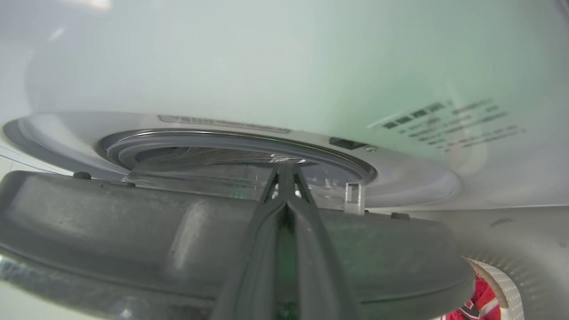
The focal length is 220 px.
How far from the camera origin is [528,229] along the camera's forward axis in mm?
379

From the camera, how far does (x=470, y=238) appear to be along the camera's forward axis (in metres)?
0.455

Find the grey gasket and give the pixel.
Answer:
[213, 144]

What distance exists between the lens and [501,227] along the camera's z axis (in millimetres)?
413

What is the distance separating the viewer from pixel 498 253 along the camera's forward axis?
1.351 ft

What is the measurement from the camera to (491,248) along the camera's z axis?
42.3cm

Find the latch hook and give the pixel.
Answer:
[354, 198]
